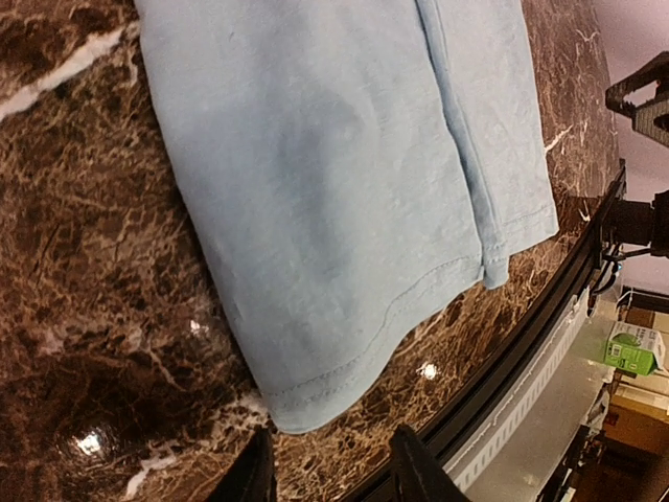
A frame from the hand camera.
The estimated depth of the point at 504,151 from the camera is 17.9cm.
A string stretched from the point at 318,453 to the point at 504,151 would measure 18.1cm.
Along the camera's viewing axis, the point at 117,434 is 9.0cm out.
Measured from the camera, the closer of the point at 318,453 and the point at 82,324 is the point at 82,324.
